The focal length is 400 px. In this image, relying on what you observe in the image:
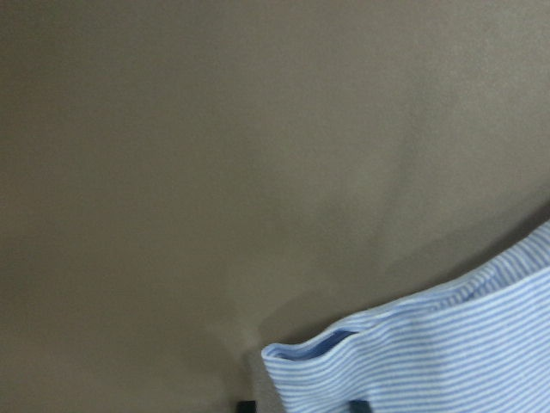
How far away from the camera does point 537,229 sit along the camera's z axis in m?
0.153

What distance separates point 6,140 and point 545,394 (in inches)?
8.73

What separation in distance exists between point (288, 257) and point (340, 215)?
0.084ft

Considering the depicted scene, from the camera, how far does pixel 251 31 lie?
14.3 centimetres

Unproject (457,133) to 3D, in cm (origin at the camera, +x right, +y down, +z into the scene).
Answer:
(7.1, -2.9, 15.6)

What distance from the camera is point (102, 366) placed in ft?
0.481

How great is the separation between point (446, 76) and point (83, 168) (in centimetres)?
13.8

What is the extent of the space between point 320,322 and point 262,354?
25mm

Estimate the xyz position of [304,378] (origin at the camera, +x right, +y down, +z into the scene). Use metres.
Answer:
(0.011, 0.065, 0.154)

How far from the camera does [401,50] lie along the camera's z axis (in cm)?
15.0

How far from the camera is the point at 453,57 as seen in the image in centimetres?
15.3

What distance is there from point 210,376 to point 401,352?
7.3 centimetres

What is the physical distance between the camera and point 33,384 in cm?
14.4

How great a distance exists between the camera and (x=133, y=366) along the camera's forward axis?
148 millimetres

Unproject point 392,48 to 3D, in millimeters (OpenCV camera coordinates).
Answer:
(44, -60, 149)

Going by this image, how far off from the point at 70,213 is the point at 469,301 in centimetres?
14.8

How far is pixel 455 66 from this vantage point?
153 millimetres

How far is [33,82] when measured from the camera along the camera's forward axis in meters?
0.135
